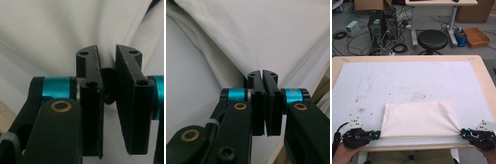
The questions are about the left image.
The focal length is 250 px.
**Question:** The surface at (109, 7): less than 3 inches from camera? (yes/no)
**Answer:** No

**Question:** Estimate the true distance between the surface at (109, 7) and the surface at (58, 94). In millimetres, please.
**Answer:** My estimate is 73 millimetres.

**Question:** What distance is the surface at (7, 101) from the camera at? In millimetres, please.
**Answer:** Roughly 135 millimetres.

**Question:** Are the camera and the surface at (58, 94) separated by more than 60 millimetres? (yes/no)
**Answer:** Yes

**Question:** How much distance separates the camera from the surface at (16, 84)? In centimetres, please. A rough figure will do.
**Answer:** Approximately 14 centimetres.

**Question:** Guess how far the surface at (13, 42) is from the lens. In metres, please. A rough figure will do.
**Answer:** It's roughly 0.14 metres from the lens.

